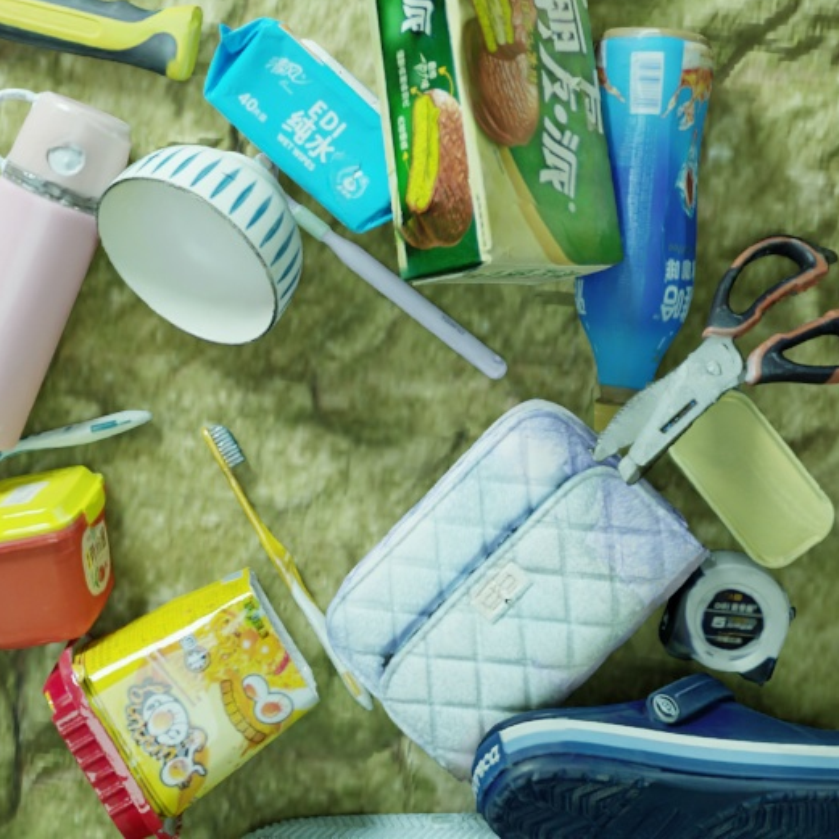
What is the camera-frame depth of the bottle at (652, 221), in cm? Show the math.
Edge pixels: (640, 27), (601, 428)
Physical span parallel to the image plane ≈ 21.9 cm
Span in pixels = √((640 − 601)² + (428 − 27)²) = 403 px
Focal length ≈ 1480 px
Distance = focal length × physical span ÷ span in pixels = 1480 × 21.9 ÷ 403 = 80.4 cm
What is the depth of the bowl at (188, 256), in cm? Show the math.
Edge pixels: (101, 243), (302, 243)
Physical span parallel to the image plane ≈ 11.1 cm
Span in pixels = 302 − 101 = 201 px
Distance = focal length × physical span ÷ span in pixels = 1480 × 11.1 ÷ 201 = 81.7 cm
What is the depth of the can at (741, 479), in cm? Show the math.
Edge pixels: (702, 414), (809, 550)
Physical span parallel to the image plane ≈ 9.4 cm
Span in pixels = √((809 − 702)² + (550 − 414)²) = 173 px
Distance = focal length × physical span ÷ span in pixels = 1480 × 9.4 ÷ 173 = 80.4 cm
